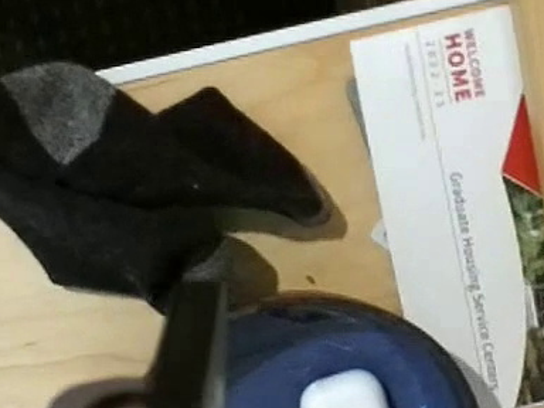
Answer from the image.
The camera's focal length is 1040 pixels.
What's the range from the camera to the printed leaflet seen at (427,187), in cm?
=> 54.5 centimeters
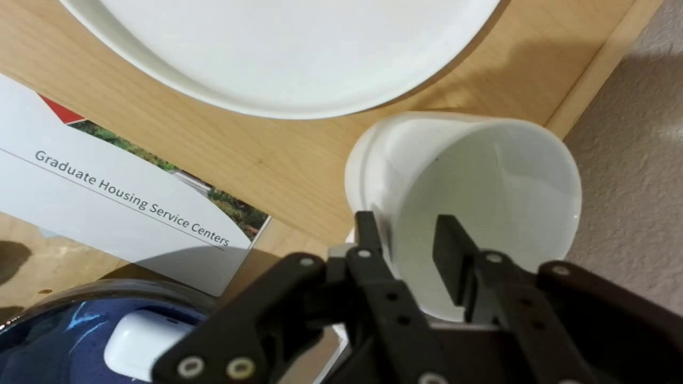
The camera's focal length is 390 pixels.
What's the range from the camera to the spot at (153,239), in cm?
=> 26.7 centimeters
